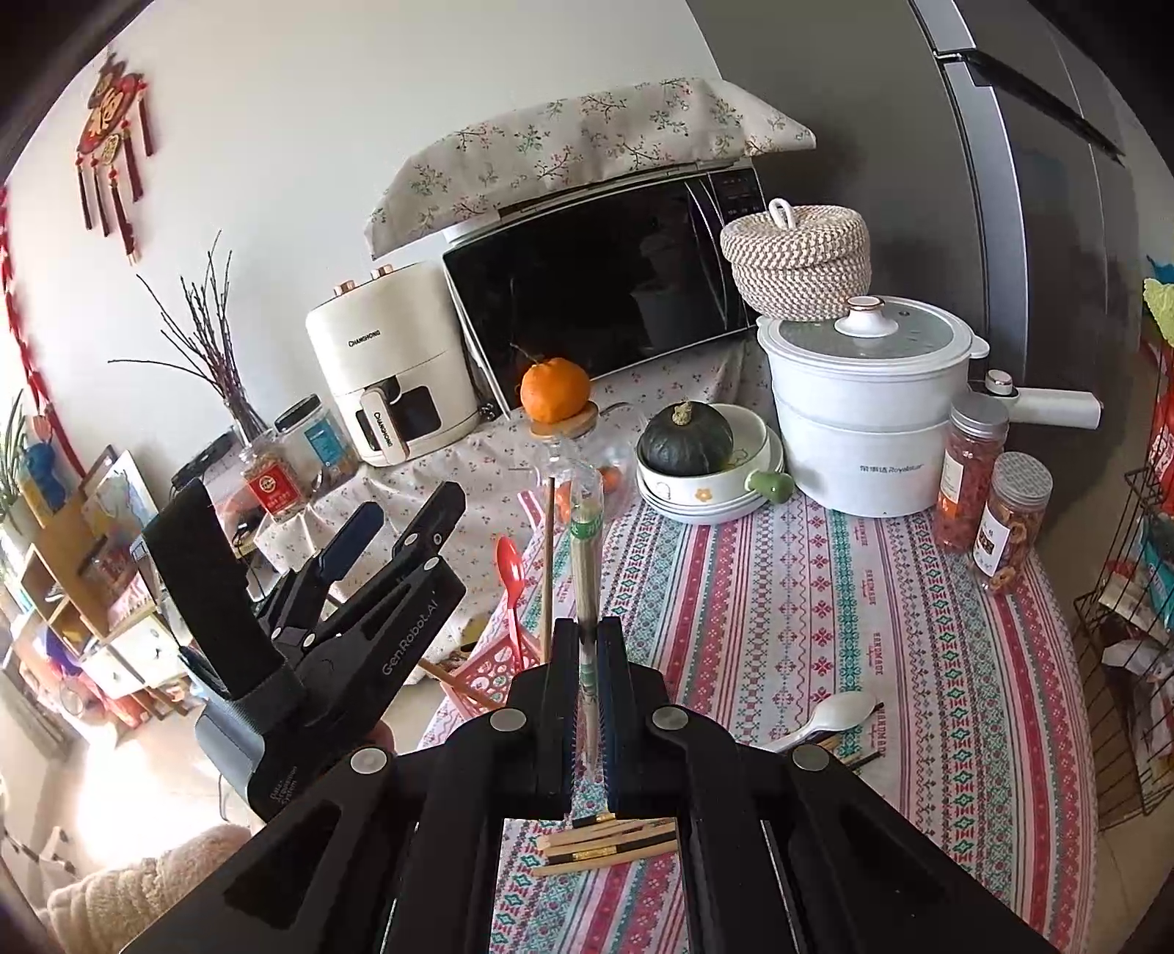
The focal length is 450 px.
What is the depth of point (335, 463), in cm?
66.8
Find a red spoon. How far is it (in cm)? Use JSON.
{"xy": [507, 555], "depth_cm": 31.8}
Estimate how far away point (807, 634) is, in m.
0.34
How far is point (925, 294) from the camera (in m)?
0.45
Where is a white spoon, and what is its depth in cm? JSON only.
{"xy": [841, 710], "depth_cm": 26.9}
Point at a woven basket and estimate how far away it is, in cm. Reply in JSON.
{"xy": [797, 263], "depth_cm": 33.7}
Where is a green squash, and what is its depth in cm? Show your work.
Position in the image: (687, 439)
Endpoints: (640, 438), (732, 438)
Apparent span = 732 - 640 = 92 px
True span ≈ 9.9 cm
Distance from the camera = focal length · true span / apparent span = 450 · 9.9 / 92 = 48.4 cm
